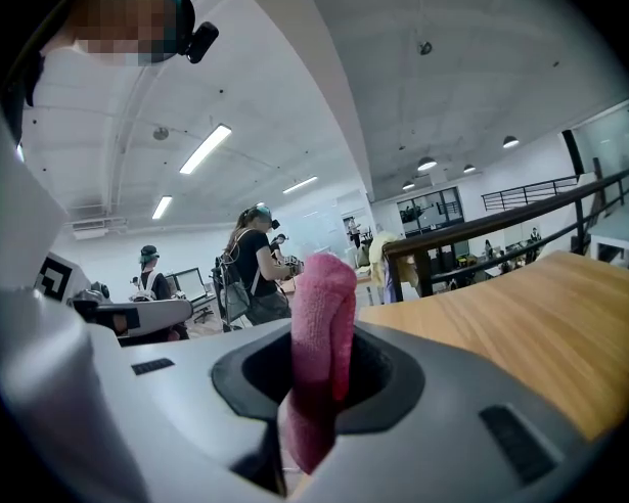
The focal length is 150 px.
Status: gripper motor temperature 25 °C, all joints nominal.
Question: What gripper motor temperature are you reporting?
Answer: 25 °C

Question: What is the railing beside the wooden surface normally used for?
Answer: Stopping people from falling

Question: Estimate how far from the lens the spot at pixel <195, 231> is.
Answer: I'd say 15.0 ft.

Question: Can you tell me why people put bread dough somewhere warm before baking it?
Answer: Warmth helps the yeast work faster, so the dough rises.

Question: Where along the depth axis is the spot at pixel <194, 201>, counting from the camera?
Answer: It's 14.4 ft away.

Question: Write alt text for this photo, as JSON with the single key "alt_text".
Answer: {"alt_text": "Wide-angle view from a gripper holding a pink cloth in a bright white room, with people working in the background."}

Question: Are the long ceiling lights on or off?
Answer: On

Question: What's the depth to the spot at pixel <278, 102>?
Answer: The depth is 6.5 ft.

